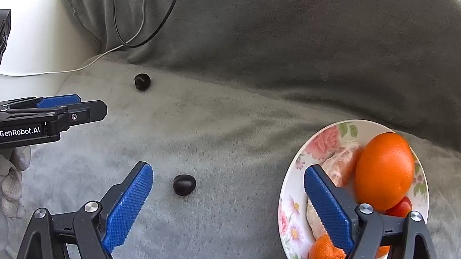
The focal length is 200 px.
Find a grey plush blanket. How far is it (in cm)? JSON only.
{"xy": [226, 126], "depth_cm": 23.5}
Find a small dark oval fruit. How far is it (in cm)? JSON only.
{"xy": [184, 184], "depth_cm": 18.6}
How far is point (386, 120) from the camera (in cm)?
21.4
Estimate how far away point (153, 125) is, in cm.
24.6
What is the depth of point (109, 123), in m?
0.255
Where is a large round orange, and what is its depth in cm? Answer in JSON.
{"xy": [384, 169], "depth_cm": 12.8}
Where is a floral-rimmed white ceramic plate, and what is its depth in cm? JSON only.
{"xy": [295, 185], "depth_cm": 16.6}
